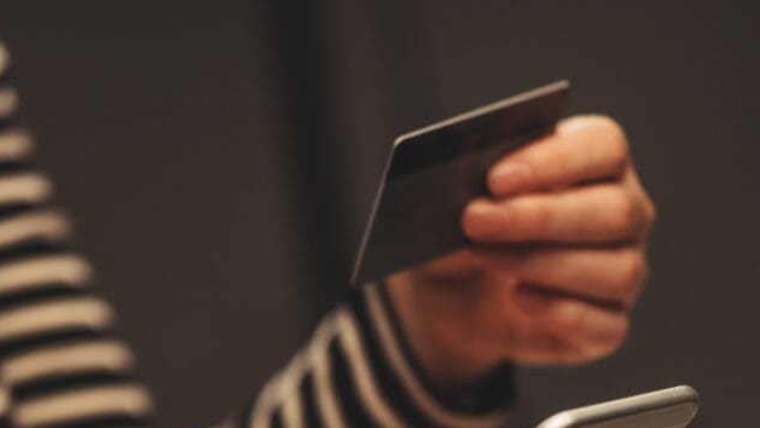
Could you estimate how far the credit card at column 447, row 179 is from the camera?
755mm
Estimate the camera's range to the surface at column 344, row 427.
868mm
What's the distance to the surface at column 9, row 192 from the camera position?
938mm
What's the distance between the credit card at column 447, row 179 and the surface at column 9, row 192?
250mm
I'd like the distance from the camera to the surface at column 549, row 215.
768mm
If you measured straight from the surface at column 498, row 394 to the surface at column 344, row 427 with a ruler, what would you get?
62mm
